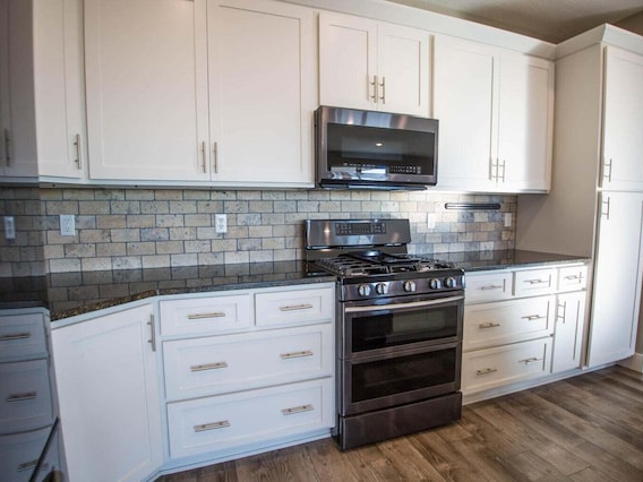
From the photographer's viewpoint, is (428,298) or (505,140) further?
(505,140)

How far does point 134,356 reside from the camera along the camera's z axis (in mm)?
1513

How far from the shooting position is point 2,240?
0.74 meters

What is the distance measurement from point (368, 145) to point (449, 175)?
680 mm

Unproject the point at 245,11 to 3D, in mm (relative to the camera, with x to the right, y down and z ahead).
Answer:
(-397, -1191, 1880)

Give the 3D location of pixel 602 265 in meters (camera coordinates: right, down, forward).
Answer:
(2.00, 0.17, 2.57)

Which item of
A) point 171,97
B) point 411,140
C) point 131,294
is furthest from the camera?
point 411,140

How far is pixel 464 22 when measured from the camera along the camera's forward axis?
2.29 meters

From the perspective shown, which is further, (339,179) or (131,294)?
(339,179)

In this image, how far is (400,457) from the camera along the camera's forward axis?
1.84m

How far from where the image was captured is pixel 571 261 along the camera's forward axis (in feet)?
8.17

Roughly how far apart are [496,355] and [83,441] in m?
2.22

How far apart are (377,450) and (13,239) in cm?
184

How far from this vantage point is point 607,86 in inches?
97.0

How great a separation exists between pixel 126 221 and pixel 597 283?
312 centimetres

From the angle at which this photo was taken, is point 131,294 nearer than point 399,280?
Yes

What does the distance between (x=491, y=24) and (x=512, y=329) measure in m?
2.31

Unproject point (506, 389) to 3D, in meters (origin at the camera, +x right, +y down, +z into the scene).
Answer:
(1.26, 1.01, 2.46)

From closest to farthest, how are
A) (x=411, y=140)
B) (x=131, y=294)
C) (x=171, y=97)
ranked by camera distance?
(x=131, y=294)
(x=171, y=97)
(x=411, y=140)

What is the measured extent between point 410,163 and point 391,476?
1.69 meters

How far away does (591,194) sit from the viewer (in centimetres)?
252

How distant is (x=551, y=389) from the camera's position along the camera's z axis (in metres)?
2.53

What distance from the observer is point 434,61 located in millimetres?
2295
